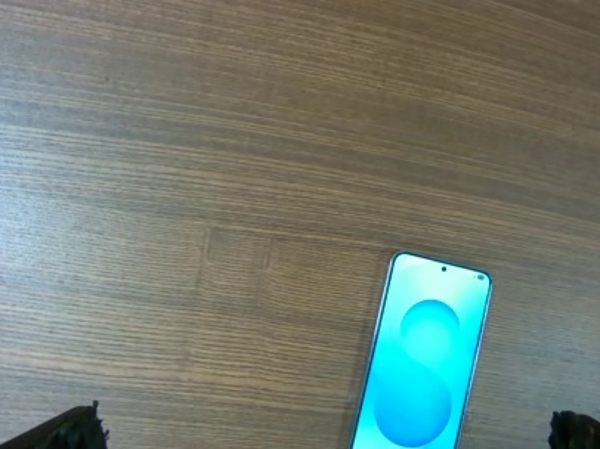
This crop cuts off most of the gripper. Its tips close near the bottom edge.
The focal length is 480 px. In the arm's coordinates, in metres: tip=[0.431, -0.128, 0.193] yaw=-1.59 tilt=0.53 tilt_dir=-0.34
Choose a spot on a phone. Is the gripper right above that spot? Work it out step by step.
Phone: at (439, 293)
Spot straight below the gripper: (273, 335)
Gap right in the picture ≈ 0.105 m
Gap up in the picture ≈ 0.028 m
Picture right, in the arm's axes = (cos(yaw), sin(yaw)) = (cos(-1.59), sin(-1.59)) = (-0.019, -1.000)
Picture up, in the arm's axes = (-sin(yaw), cos(yaw)) = (1.000, -0.019)
Move = gap right · picture right + gap up · picture up = 0.105 · (-0.019, -1.000) + 0.028 · (1.000, -0.019) = (0.026, -0.106) m
New position = tip + move = (0.431, -0.128) + (0.026, -0.106) = (0.457, -0.234) m
Length of the move = √(0.026² + (-0.106)²) = 0.109 m
Lined up (within 0.02 m)? 0.109 ≥ 0.02, so no
